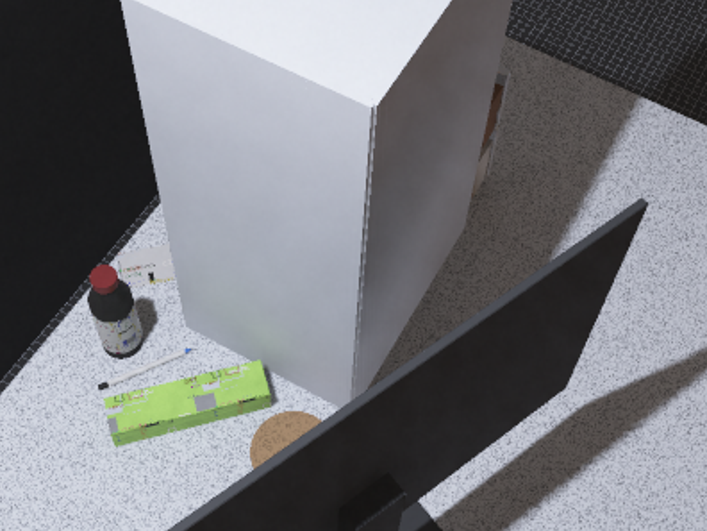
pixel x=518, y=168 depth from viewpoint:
1.53 metres
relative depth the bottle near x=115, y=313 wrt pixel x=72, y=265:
-0.81 metres
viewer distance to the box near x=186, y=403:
1.30 metres
